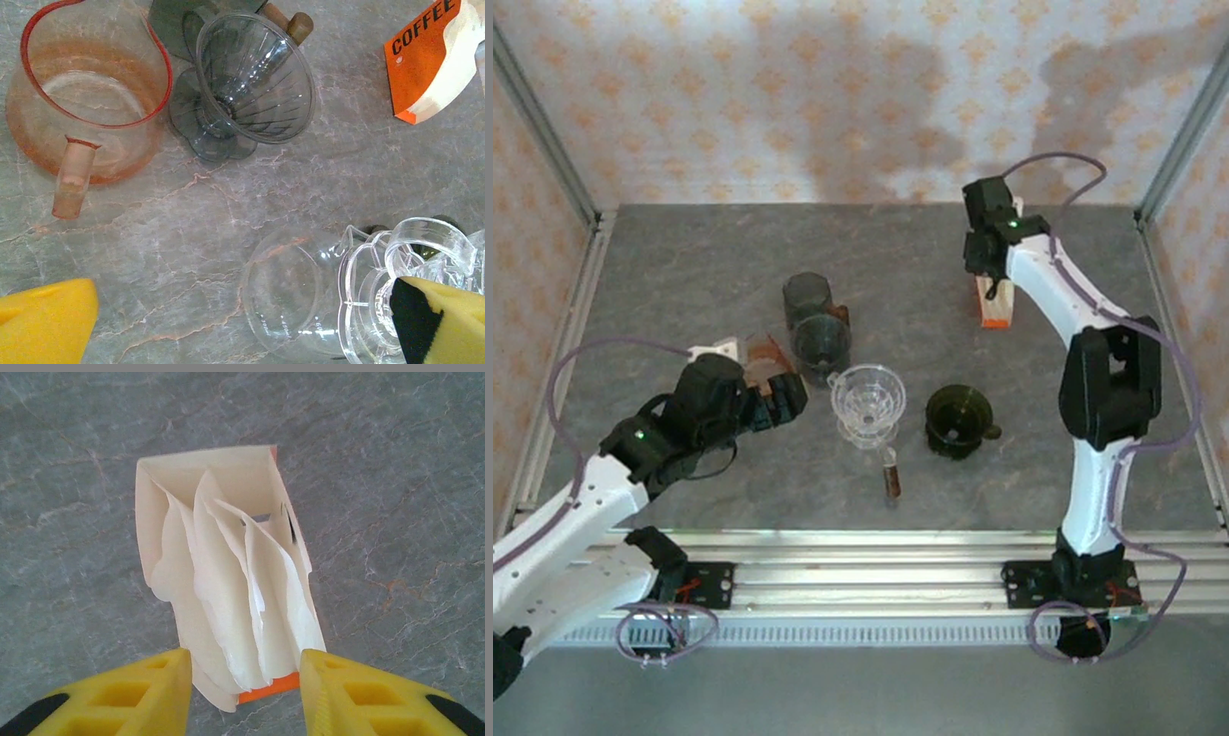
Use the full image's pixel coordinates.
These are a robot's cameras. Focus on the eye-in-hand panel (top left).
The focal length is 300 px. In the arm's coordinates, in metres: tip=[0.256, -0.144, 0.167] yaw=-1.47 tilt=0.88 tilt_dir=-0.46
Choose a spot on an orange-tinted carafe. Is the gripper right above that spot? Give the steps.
Orange-tinted carafe: at (86, 98)
Where the gripper would land: (133, 276)
Gap right in the picture ≈ -0.047 m
Gap up in the picture ≈ 0.136 m
Picture right, in the arm's axes = (cos(yaw), sin(yaw)) = (cos(-1.47), sin(-1.47)) = (0.101, -0.995)
Picture up, in the arm's axes = (-sin(yaw), cos(yaw)) = (0.995, 0.101)
Move = gap right · picture right + gap up · picture up = -0.047 · (0.101, -0.995) + 0.136 · (0.995, 0.101) = (0.131, 0.061) m
New position = tip + move = (0.256, -0.144) + (0.131, 0.061) = (0.387, -0.083) m
Length of the move = √(0.131² + 0.061²) = 0.145 m
Lined up (within 0.02 m)? 0.145 ≥ 0.02, so no
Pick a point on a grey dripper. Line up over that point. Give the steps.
Grey dripper: at (250, 75)
Where the gripper would land: (133, 276)
Gap right in the picture ≈ 0.077 m
Gap up in the picture ≈ 0.169 m
Picture right, in the arm's axes = (cos(yaw), sin(yaw)) = (cos(-1.47), sin(-1.47)) = (0.101, -0.995)
Picture up, in the arm's axes = (-sin(yaw), cos(yaw)) = (0.995, 0.101)
Move = gap right · picture right + gap up · picture up = 0.077 · (0.101, -0.995) + 0.169 · (0.995, 0.101) = (0.176, -0.060) m
New position = tip + move = (0.256, -0.144) + (0.176, -0.060) = (0.432, -0.204) m
Length of the move = √(0.176² + (-0.060)²) = 0.186 m
Lined up already (within 0.02 m)? 0.186 ≥ 0.02, so no
